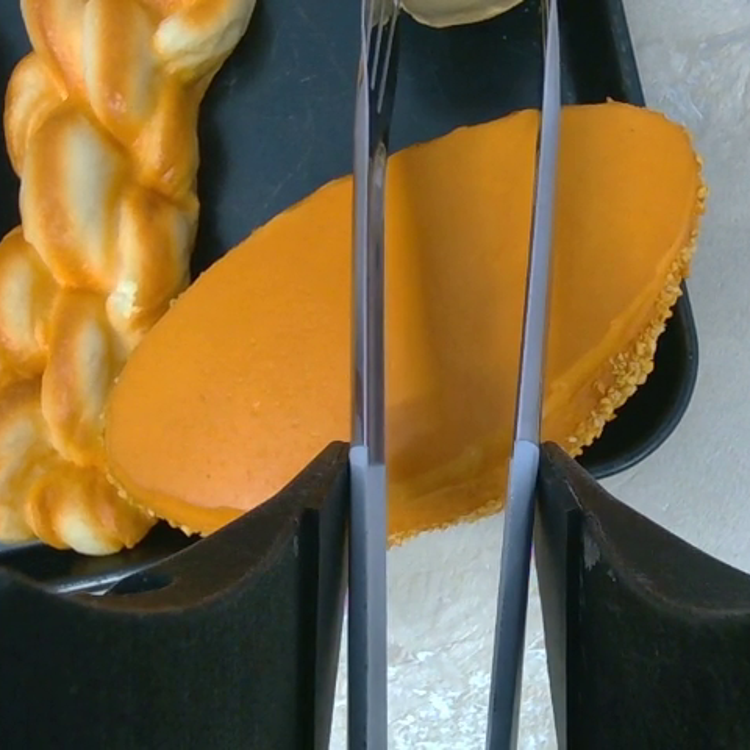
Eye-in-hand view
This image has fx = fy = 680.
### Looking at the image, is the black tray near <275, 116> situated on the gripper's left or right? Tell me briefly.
Hmm, left.

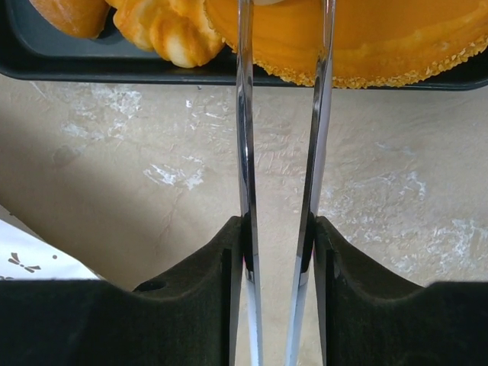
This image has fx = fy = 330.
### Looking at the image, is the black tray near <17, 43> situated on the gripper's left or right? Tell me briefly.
Hmm, left.

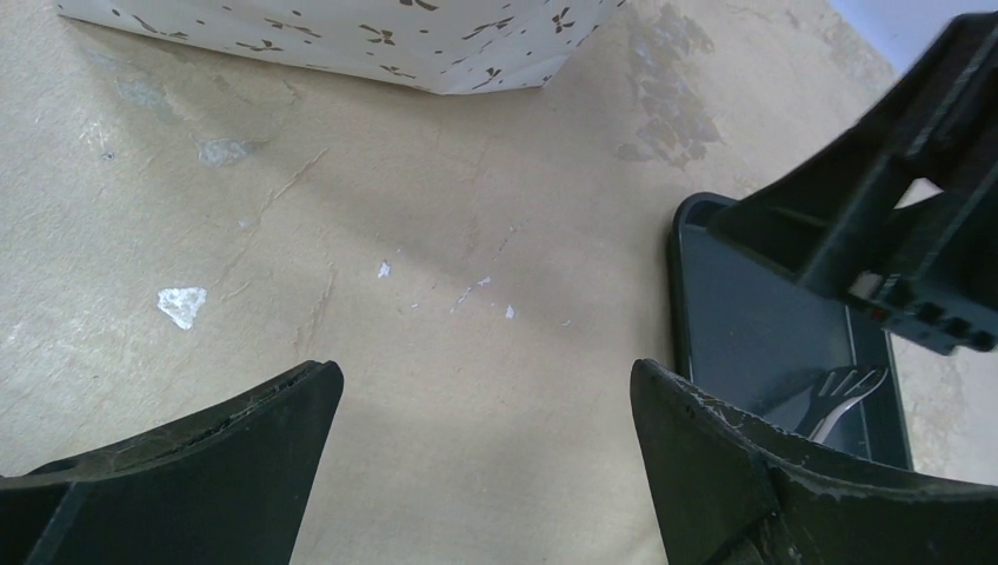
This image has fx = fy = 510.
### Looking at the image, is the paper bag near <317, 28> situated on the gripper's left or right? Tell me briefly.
Hmm, left.

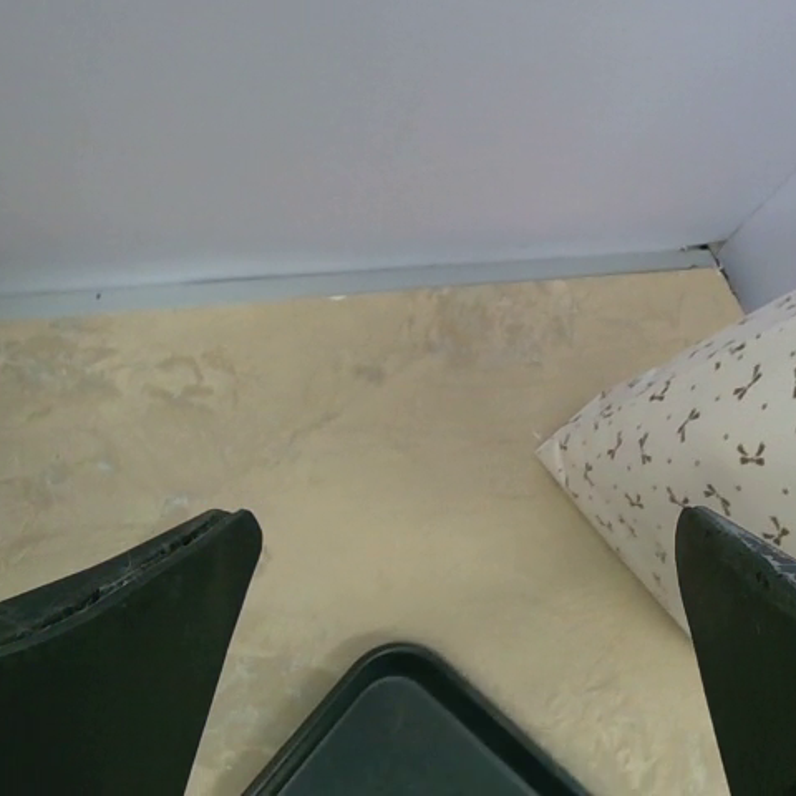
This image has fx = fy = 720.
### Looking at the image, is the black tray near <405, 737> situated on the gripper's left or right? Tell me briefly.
Hmm, left.

